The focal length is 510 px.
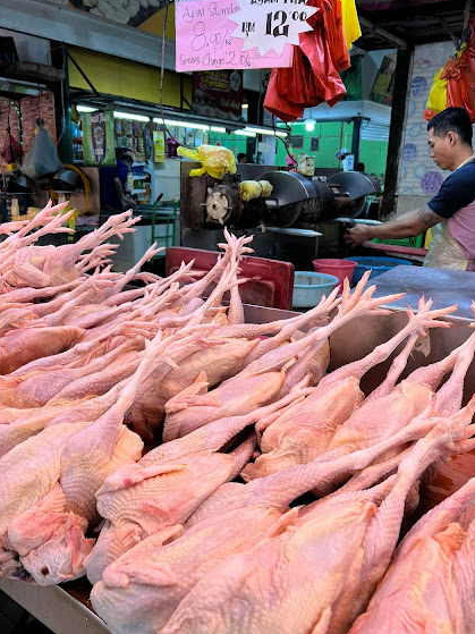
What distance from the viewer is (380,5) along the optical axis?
6843 mm

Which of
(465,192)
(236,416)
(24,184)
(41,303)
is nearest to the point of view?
(236,416)

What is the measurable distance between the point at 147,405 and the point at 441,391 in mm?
931

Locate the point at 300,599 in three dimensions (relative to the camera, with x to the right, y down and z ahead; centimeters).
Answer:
(11, 51, 91)

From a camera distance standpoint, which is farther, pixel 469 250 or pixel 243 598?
pixel 469 250

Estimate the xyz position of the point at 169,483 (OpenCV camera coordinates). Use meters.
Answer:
(-0.16, 0.40, 1.21)

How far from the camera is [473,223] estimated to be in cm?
437

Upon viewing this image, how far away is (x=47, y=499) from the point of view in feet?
4.08

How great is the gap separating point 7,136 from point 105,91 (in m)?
2.33

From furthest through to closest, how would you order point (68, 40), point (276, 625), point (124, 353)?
point (68, 40) > point (124, 353) > point (276, 625)

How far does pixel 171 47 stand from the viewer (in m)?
11.0

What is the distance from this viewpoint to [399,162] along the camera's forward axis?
343 inches

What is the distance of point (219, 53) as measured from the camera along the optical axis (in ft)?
9.54

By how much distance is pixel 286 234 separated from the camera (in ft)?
16.5

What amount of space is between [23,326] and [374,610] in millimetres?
1772

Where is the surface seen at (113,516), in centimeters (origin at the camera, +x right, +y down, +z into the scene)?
(-29, 46, 116)

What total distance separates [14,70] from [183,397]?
7504mm

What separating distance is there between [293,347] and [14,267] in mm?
1586

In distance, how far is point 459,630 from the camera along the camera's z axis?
89cm

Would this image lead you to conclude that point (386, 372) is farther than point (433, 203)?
No

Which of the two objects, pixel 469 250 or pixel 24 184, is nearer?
pixel 469 250

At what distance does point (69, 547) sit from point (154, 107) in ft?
29.7

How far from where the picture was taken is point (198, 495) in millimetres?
1214
